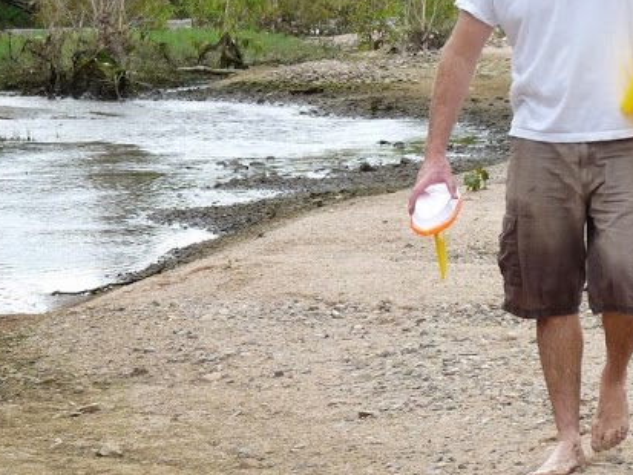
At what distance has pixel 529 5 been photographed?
5521mm

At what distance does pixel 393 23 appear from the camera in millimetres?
33102

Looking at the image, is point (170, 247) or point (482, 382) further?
point (170, 247)

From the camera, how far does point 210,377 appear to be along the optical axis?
813 centimetres

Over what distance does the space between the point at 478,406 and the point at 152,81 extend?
2351 centimetres

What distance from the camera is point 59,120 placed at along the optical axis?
24.2 m

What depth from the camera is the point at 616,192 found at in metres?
5.52

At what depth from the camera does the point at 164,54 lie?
31.4m

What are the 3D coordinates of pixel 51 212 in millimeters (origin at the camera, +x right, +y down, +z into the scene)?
(-2234, -212, 15467)

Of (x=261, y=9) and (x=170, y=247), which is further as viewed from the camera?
(x=261, y=9)

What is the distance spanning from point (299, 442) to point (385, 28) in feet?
84.2

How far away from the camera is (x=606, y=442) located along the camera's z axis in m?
6.03

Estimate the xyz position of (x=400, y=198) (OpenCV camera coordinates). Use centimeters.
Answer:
(65, -31, 1447)

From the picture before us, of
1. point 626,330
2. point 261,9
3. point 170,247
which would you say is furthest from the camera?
point 261,9

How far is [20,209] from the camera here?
15.6m

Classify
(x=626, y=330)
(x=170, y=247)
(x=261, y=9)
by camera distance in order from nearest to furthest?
(x=626, y=330), (x=170, y=247), (x=261, y=9)

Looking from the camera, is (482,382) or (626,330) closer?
(626,330)

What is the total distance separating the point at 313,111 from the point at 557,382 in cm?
1956

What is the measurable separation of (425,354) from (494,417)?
1.21 meters

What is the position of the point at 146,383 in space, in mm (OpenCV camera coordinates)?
(-752, 647, 8151)

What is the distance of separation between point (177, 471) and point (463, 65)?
1.86m

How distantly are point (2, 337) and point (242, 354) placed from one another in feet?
5.65

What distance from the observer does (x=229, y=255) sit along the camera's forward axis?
463 inches
